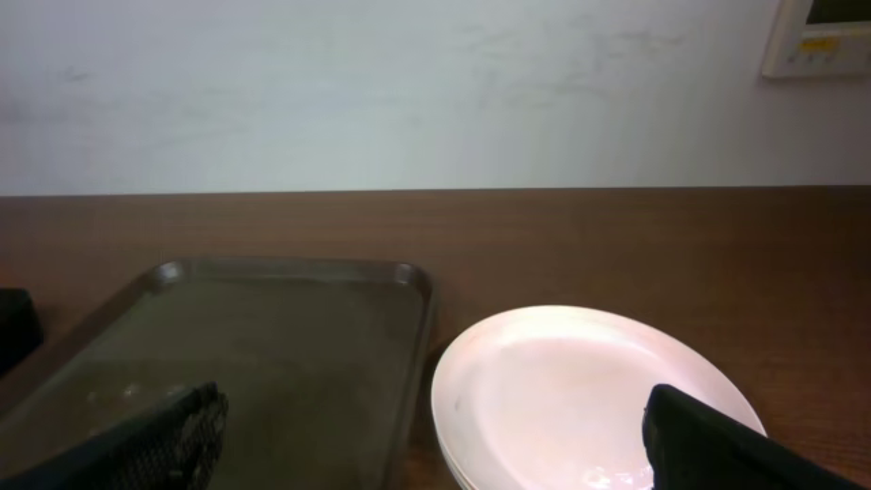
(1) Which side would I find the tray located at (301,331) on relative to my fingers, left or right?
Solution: left
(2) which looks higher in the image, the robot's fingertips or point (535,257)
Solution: point (535,257)
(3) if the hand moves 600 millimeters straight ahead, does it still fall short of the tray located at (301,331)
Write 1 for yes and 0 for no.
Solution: 0
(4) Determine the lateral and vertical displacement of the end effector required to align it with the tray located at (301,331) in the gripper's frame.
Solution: left 112 millimeters, down 153 millimeters
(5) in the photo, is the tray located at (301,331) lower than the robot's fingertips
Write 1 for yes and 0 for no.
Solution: 0
